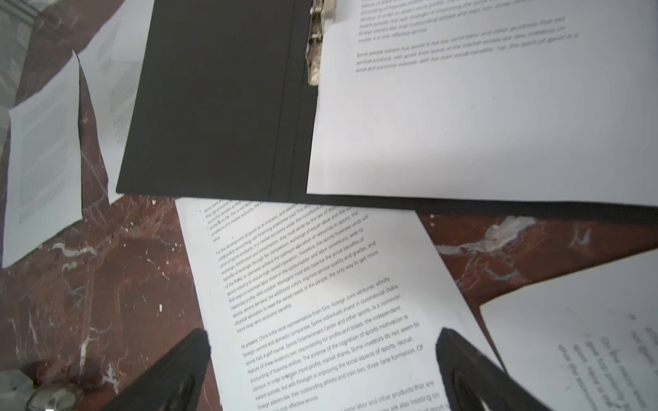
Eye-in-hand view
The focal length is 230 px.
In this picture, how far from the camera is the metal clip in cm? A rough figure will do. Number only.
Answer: 22
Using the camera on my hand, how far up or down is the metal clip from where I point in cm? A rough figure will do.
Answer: 11 up
